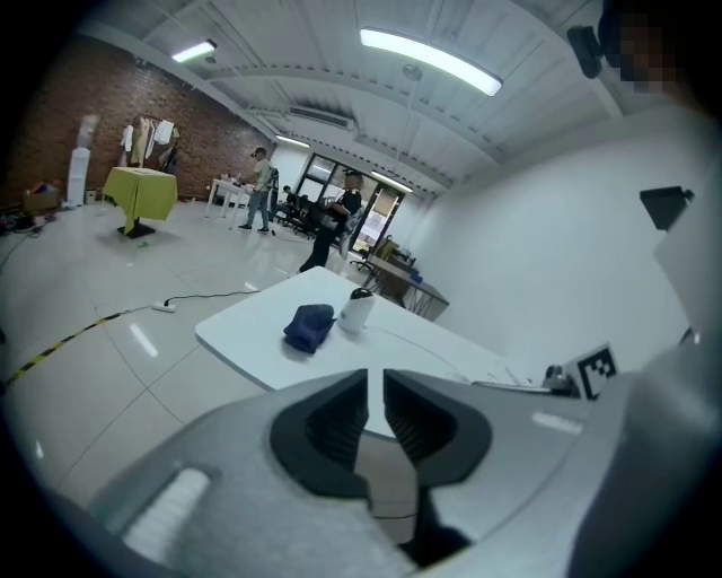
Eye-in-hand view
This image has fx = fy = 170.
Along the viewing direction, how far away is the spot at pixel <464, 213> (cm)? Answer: 231.8 cm
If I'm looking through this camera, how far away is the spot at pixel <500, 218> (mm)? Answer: 1458 mm
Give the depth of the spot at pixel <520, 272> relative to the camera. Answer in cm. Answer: 101.3 cm
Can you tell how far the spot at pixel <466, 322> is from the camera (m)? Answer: 1.369 m
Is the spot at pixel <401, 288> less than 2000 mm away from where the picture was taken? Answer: no
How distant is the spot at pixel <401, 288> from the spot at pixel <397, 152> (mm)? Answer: 2891 mm
